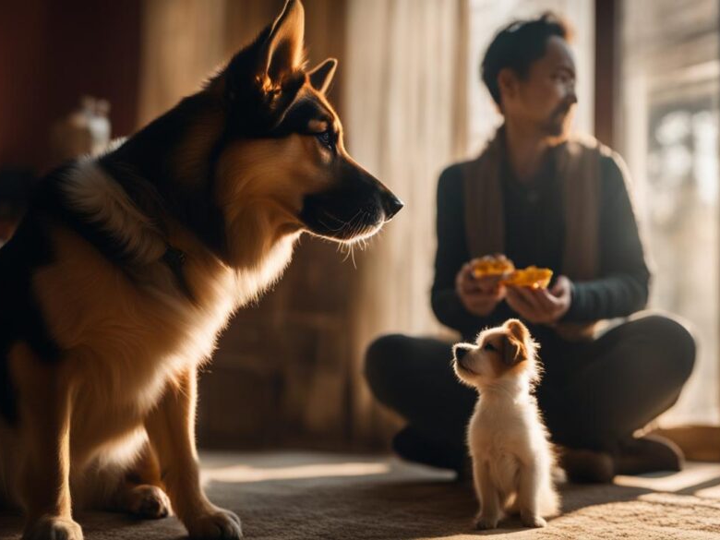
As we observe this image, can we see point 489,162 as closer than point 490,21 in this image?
Yes

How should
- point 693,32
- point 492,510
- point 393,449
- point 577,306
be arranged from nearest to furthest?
point 492,510 < point 577,306 < point 393,449 < point 693,32

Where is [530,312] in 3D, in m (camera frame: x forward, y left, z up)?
(1.86, -0.40, -0.10)

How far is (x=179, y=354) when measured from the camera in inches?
56.2

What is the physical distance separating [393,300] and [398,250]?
0.20 metres

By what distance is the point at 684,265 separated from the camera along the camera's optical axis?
310 cm

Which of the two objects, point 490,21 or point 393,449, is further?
point 490,21

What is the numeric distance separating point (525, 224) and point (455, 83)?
3.71 feet

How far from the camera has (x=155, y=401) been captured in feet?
4.92

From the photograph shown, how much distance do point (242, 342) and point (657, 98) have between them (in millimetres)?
1992

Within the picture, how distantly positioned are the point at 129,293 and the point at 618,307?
4.16 ft

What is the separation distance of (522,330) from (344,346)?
183 cm

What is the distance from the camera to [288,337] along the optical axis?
3448 millimetres

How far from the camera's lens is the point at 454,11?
3258mm

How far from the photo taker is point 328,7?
3475 millimetres

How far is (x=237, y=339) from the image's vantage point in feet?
11.4

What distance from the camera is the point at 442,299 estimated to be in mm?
2187

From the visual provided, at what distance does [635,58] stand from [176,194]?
239cm

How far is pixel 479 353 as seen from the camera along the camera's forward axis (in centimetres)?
154

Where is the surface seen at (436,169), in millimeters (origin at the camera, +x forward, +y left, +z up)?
(3246, -309, 408)

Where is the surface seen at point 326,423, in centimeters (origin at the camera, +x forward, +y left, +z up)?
(335, 14, -64)

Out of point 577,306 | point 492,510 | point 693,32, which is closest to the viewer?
point 492,510

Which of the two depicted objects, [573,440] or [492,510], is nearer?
[492,510]
